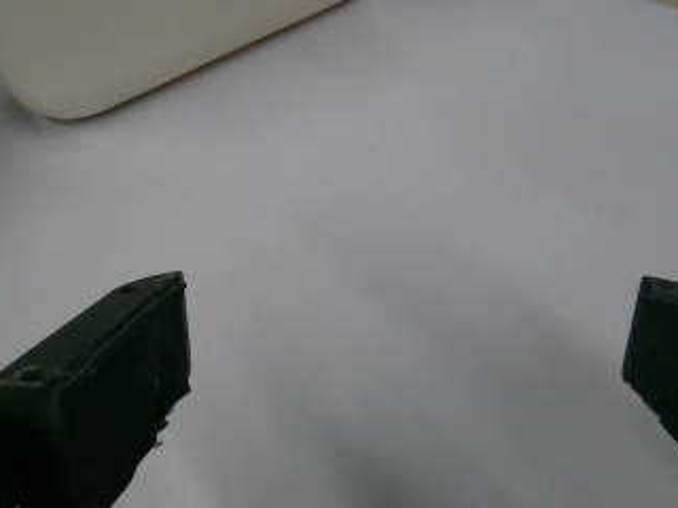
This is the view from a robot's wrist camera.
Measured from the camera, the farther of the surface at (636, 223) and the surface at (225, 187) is the surface at (225, 187).
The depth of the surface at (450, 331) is 16.2 centimeters.
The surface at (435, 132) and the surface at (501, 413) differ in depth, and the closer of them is the surface at (501, 413).
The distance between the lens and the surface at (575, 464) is 13.0 centimeters.
